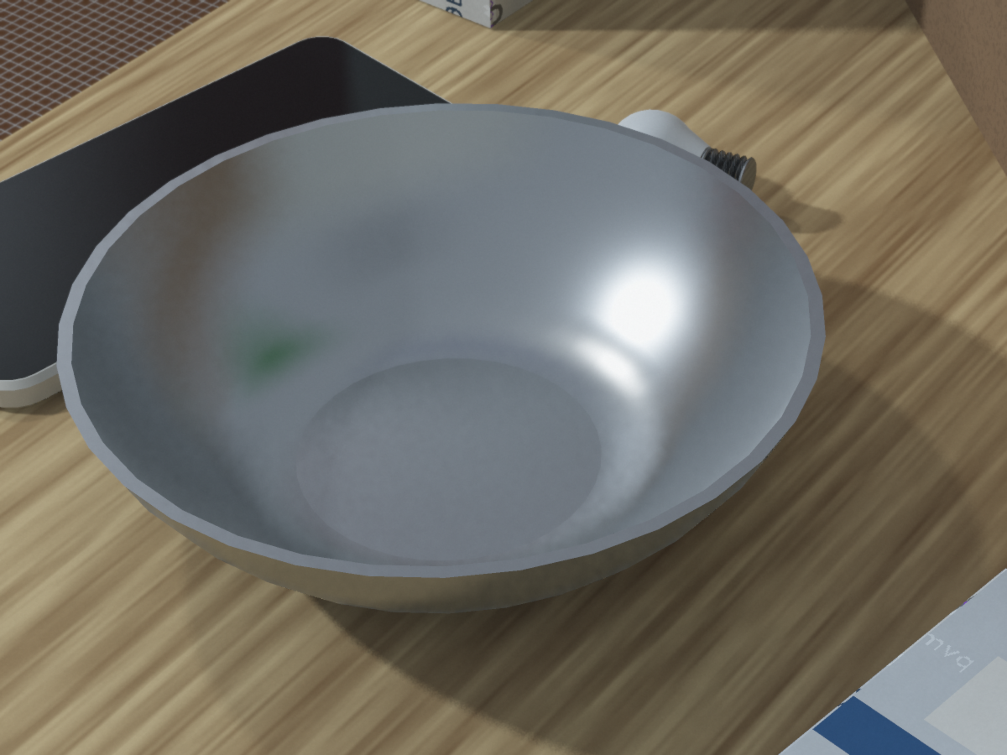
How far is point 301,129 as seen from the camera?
53.0cm

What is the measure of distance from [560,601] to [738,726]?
0.049 m

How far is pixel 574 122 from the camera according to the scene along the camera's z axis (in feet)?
1.738

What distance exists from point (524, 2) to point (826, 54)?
0.089 meters

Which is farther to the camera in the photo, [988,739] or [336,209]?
[336,209]

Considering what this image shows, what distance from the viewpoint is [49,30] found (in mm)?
2073

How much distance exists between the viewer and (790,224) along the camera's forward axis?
0.571m

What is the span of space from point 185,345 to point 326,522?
55 millimetres

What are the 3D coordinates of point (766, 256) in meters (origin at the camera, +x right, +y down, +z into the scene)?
(0.057, -0.026, 0.496)

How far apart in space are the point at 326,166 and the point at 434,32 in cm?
12.7

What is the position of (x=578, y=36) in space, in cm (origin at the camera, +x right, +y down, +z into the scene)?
(2.1, -9.7, 64.4)

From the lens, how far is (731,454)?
0.470 meters

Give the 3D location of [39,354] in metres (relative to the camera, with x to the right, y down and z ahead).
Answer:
(-0.107, -0.005, 0.525)

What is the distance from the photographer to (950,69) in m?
0.621

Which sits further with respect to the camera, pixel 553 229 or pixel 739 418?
pixel 553 229

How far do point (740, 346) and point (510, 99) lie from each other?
0.150 m

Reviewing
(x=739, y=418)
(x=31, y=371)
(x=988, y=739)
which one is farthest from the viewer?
(x=31, y=371)

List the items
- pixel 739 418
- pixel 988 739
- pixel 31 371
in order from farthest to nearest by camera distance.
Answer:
1. pixel 31 371
2. pixel 739 418
3. pixel 988 739

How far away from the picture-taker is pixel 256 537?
47.3 centimetres

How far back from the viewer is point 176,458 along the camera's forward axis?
0.482 metres

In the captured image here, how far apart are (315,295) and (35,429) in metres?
0.071

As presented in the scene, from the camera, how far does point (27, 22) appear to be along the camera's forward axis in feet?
6.843
